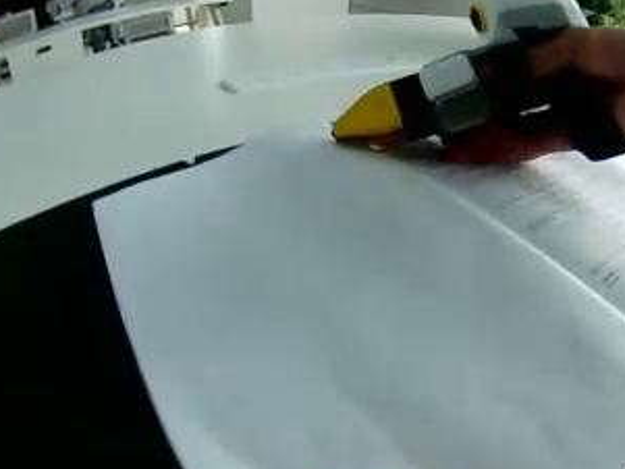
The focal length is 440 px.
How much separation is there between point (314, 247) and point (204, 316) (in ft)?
0.21

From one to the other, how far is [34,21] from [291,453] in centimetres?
430.5

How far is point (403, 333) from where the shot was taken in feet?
0.54

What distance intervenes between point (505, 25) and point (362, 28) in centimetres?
69.1

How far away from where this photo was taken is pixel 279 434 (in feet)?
0.43

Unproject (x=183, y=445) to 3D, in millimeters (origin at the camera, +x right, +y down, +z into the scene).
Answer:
(-44, 68, 128)

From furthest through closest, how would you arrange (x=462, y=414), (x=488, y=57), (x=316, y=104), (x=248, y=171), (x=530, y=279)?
(x=316, y=104) → (x=248, y=171) → (x=488, y=57) → (x=530, y=279) → (x=462, y=414)

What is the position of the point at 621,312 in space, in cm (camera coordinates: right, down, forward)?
(14.1, 3.1, 16.2)

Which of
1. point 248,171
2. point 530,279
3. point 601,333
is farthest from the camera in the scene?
point 248,171

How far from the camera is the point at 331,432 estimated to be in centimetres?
13.1

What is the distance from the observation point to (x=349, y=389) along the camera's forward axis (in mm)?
145

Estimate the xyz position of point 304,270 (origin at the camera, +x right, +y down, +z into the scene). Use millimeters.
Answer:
(-4, 16, 198)

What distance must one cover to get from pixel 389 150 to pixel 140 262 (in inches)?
6.79

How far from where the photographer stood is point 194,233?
229 millimetres

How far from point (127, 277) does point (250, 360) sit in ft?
0.28

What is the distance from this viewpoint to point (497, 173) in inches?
10.38

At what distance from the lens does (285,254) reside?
0.21m

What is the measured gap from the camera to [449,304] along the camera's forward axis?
0.17 metres

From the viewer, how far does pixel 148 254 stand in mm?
216

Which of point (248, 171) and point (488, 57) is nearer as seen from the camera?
point (488, 57)

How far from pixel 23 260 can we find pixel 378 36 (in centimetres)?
72.2

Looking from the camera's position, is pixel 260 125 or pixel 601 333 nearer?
pixel 601 333

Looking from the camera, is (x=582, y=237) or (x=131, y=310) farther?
(x=582, y=237)
